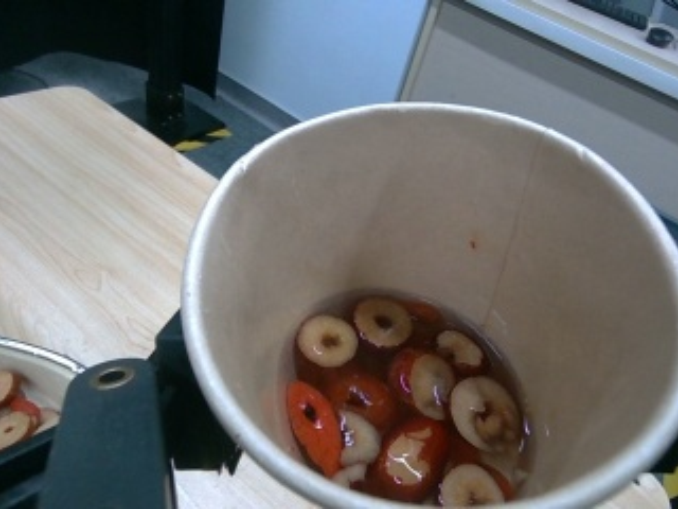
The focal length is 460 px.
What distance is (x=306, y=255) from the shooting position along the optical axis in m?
0.11

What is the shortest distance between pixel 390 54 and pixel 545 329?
4.862ft

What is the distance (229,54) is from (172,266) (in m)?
1.64

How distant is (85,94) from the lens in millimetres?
606

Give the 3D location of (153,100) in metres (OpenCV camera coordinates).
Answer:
(-0.640, -0.534, 1.629)

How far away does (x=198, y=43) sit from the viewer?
1.51 metres

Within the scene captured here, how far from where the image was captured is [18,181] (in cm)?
46.9

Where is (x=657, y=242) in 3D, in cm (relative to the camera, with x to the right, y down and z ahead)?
(5.3, -0.2, 7.2)

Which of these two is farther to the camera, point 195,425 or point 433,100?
point 433,100

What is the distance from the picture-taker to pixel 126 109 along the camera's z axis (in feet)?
5.42

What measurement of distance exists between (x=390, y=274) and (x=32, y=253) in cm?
38.9

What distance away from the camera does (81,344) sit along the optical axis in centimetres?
35.9

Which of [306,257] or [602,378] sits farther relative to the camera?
[306,257]

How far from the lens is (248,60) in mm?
1794

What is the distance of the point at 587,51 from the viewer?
1.07 metres

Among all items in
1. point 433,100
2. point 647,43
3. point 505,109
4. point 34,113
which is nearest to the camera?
point 34,113

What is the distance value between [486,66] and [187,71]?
984mm

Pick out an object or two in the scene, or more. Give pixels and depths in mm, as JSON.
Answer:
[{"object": "cup", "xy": [426, 202], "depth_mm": 118}]
